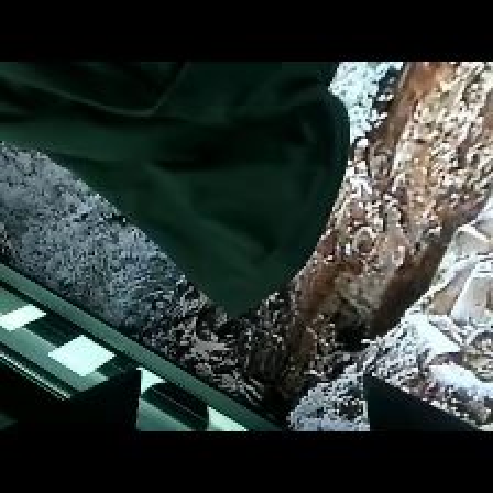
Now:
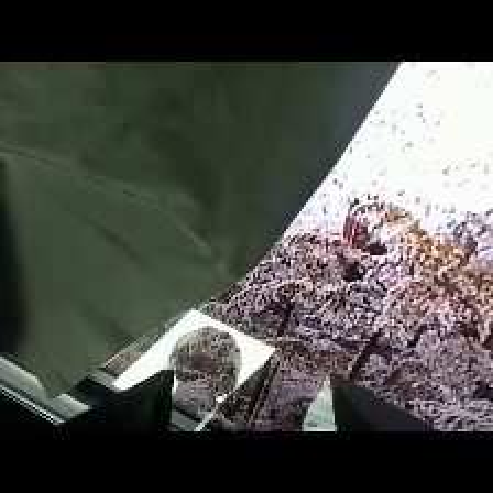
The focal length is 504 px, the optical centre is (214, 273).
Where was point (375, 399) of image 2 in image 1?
on the gripper
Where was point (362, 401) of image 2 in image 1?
on the gripper
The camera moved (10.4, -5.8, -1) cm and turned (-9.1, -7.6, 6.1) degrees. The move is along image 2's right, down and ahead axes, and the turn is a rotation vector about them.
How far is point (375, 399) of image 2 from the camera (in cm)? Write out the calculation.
In image 1: it moves with the camera, so can't triangulate
Depth by eye ≈ 16.3 cm
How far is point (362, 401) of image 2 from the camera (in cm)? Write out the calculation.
In image 1: it moves with the camera, so can't triangulate
Depth by eye ≈ 16.0 cm
